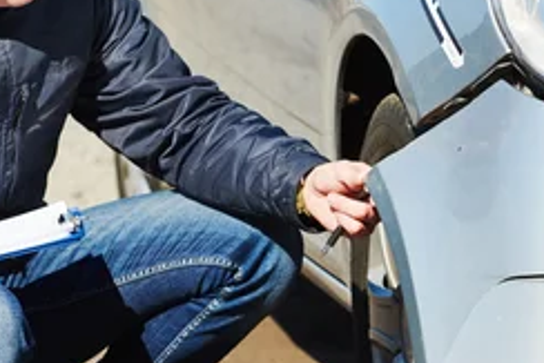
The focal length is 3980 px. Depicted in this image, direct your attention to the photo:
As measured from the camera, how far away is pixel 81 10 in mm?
6489

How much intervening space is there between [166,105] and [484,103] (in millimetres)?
1179

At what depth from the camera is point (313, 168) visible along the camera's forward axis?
630cm

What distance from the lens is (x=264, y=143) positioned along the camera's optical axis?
6462mm

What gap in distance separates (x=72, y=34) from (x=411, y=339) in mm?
885

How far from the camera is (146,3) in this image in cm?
961

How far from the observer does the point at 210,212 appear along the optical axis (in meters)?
6.61

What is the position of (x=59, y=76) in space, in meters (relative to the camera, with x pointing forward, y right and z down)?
(6.43, -0.34, -0.17)

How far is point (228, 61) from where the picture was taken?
8.33 m

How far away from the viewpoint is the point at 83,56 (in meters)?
6.52

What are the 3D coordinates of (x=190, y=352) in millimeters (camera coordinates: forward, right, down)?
(6674, -136, 288)

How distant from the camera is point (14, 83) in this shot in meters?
6.30

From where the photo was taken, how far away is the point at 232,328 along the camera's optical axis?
6655mm

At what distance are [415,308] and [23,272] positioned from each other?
1.02 meters

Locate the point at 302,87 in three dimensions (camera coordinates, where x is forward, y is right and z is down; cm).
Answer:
(733, 6, -17)
